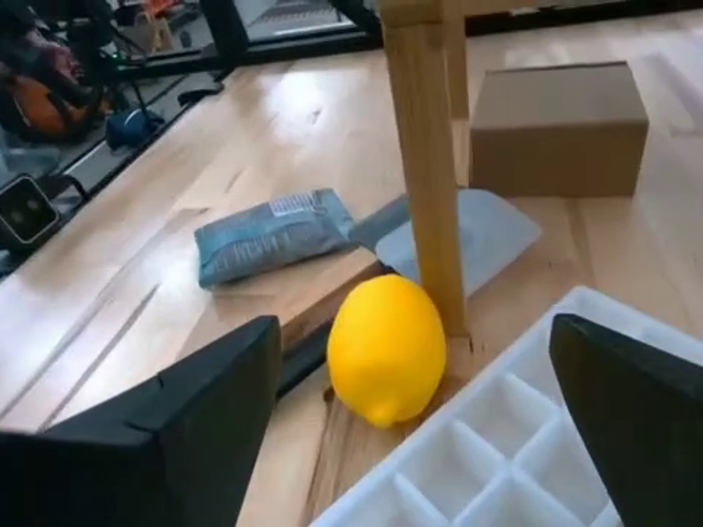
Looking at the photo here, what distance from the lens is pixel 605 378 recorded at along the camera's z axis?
8.4 centimetres

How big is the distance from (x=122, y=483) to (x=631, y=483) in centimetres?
7.8

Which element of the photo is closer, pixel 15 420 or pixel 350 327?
pixel 350 327

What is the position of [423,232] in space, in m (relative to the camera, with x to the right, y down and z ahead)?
(0.031, -0.013, 0.199)

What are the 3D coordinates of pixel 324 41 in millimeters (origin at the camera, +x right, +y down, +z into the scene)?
(-36, -304, 654)

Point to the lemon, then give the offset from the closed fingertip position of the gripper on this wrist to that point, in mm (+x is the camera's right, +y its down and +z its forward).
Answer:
[387,349], offset (-1, 14, 73)

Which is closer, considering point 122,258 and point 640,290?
point 640,290

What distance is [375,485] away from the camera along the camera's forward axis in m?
0.167

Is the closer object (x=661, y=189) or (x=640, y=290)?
(x=640, y=290)

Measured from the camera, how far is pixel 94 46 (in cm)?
73.8

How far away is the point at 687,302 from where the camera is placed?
227mm

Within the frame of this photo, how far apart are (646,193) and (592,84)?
8.4 cm

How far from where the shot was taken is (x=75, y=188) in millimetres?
450

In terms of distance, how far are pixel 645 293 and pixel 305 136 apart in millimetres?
329

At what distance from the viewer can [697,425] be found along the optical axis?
0.206 feet

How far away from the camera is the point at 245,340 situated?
3.58 inches

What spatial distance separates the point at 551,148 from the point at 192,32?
12.140ft

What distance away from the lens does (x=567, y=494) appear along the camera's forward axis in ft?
0.533
